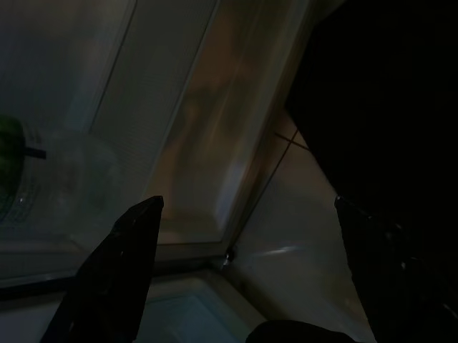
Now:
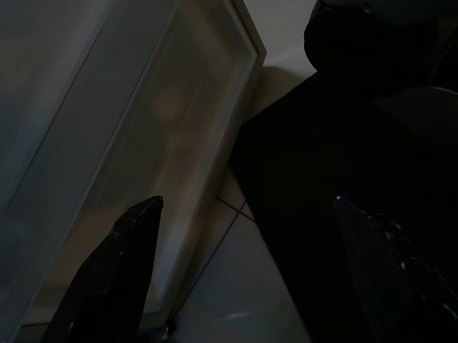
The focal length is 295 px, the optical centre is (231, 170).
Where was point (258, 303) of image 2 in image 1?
[316, 228]
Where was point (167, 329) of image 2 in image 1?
[227, 256]
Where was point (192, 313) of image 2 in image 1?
[250, 241]
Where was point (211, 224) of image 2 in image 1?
[262, 158]
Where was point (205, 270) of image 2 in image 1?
[259, 201]
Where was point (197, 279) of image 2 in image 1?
[252, 210]
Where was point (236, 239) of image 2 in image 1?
[289, 169]
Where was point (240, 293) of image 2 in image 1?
[296, 220]
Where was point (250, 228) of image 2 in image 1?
[304, 158]
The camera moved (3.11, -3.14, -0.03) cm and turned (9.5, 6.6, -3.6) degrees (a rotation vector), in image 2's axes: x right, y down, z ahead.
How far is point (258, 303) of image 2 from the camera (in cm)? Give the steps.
Match in image 1: (316, 228)
Lens distortion: small
Without the rotation = (316, 228) rotated by (-9.5, -6.6, 3.6) degrees = (278, 283)
Parallax in x = 278 - 258 = 20 px
Pixels from centre = 278 - 231 = 47 px
Depth = (focal length * move right - pixels from centre * move ahead) / parallax = (295 * 3.11 - 47 * (-0.03)) / 20 = (917.45 - (-1.41)) / 20 = 918.86 / 20 = 45.9 cm
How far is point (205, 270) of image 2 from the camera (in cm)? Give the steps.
Match in image 1: (259, 201)
Lens distortion: small
Without the rotation = (259, 201) rotated by (-9.5, -6.6, 3.6) degrees = (222, 252)
Parallax in y = 252 - 270 = -18 px
Pixels from centre = 252 - 170 = 82 px
Depth = (focal length * move down - pixels from centre * move ahead) / parallax = (295 * (-3.14) - 82 * (-0.03)) / (-18) = (-926.3 - (-2.46)) / (-18) = -923.84 / (-18) = 51.3 cm
